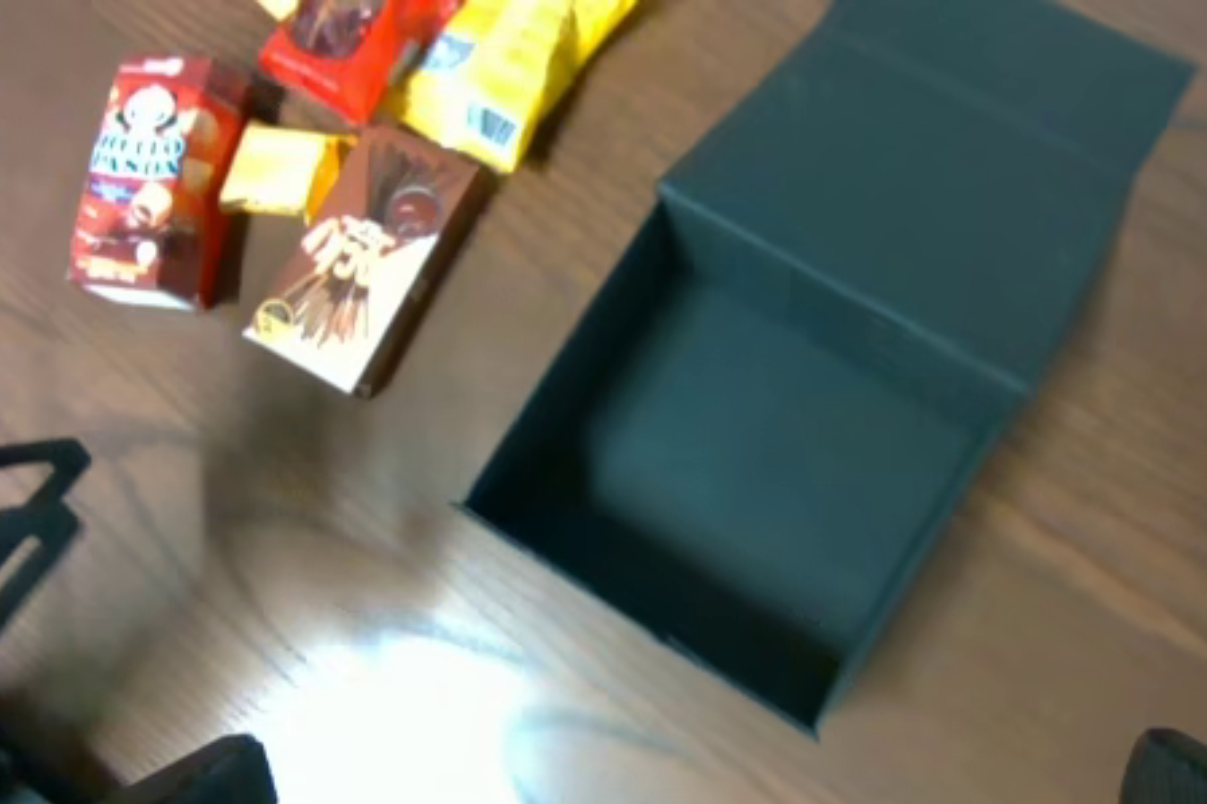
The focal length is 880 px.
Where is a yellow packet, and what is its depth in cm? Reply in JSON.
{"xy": [512, 52], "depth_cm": 49.2}
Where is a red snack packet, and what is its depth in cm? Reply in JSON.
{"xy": [151, 224], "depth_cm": 48.6}
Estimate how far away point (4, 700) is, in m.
0.51
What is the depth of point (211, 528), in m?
0.51
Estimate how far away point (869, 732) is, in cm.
45.2
